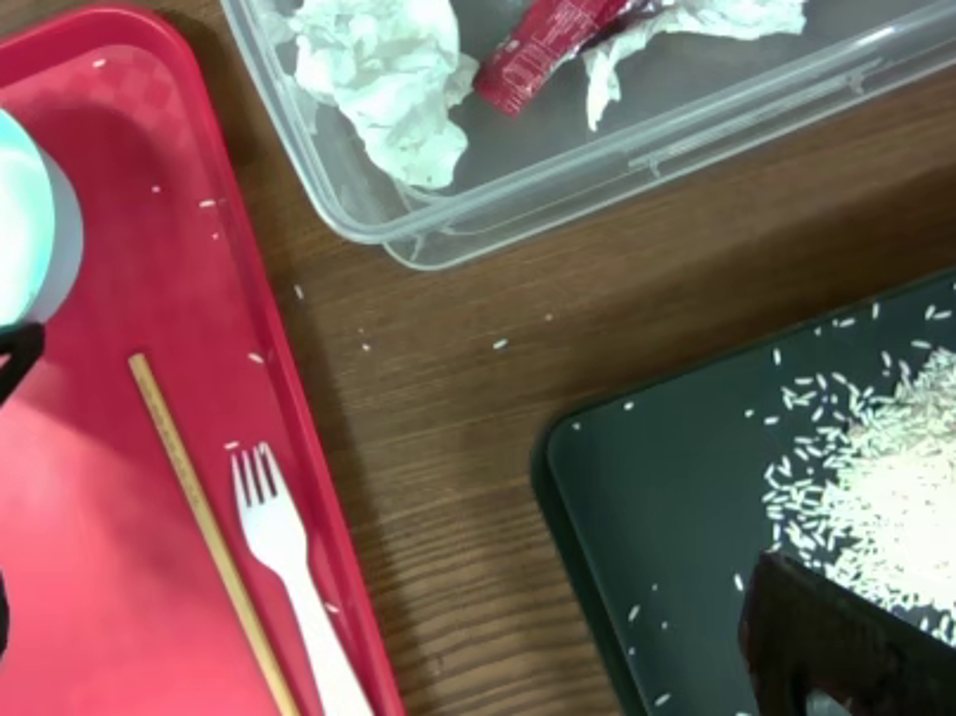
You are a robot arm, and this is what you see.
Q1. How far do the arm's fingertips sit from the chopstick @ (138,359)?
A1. Around 0.274 meters

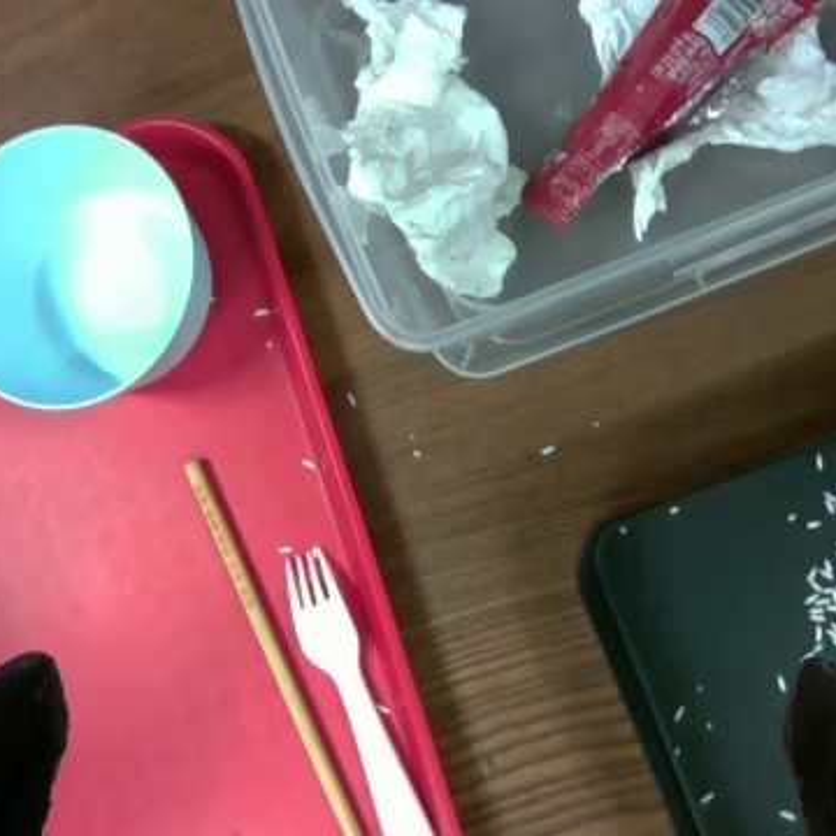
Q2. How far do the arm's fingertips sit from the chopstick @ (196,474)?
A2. Around 0.273 meters

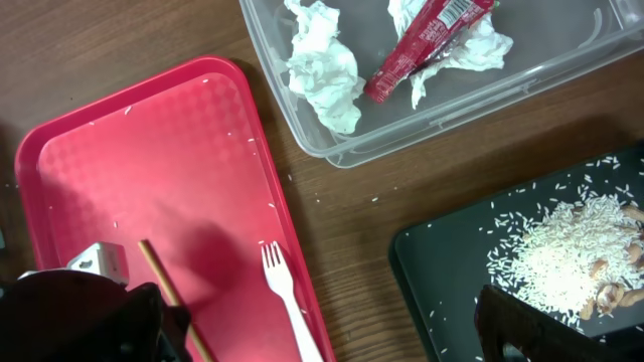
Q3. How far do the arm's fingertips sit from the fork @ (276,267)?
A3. Around 0.246 meters

